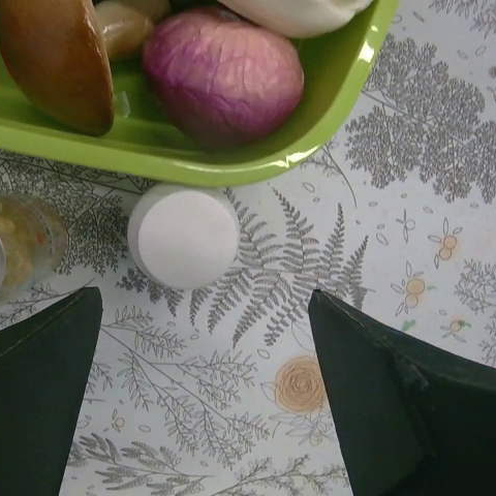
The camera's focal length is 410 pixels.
Work out how far left or right the purple onion is from the claw.
Answer: 0.6cm to the right
Work out how far left or right the plain white round cap is from the claw.
Answer: 0.8cm to the left
Work out how far left or right the brown mushroom is from the claw.
Answer: 5.9cm to the left
What's the distance to the plain white round cap from the camera position?
Answer: about 15.6cm
If the gripper moves 3.5cm in the direction it points, is it still short of the purple onion, or not? Return a boolean.
Answer: true
